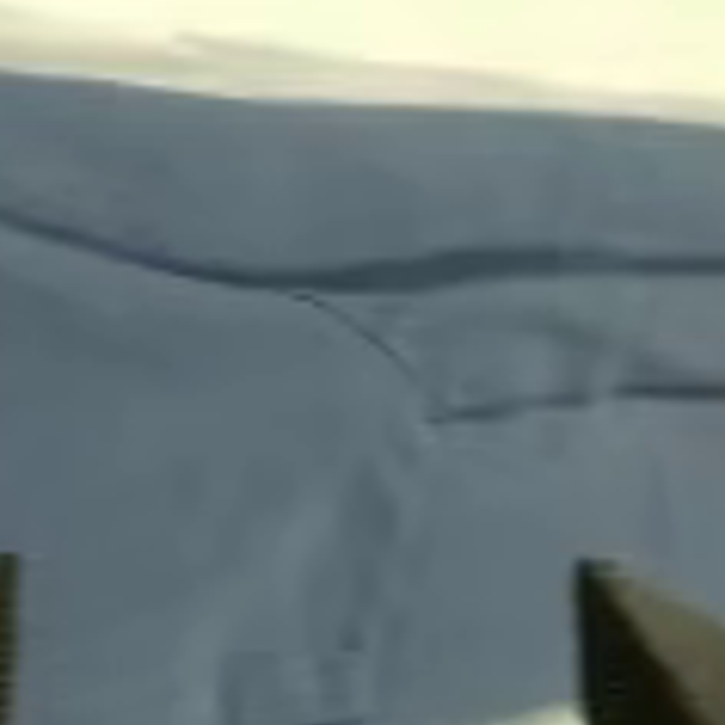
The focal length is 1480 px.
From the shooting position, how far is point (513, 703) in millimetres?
416

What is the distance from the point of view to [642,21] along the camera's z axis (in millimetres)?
438

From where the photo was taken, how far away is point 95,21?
0.34m

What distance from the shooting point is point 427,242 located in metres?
0.40

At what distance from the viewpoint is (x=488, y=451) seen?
0.41m

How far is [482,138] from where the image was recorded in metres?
0.41

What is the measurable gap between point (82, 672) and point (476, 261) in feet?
0.50

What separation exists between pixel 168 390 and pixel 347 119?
8.5 cm

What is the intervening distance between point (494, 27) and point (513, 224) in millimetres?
54

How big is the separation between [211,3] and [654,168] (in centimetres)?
15.0

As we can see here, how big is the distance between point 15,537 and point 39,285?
0.06m

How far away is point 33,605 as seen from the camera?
1.107ft

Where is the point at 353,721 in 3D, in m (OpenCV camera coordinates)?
(-0.002, 0.095, 0.387)

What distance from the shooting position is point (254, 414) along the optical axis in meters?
0.37

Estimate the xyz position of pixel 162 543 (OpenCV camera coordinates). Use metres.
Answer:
(-0.048, 0.044, 0.355)

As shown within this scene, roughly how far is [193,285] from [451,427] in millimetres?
87

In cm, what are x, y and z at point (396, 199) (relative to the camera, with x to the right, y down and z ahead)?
(0.9, -4.3, 39.0)

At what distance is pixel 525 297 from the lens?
415mm
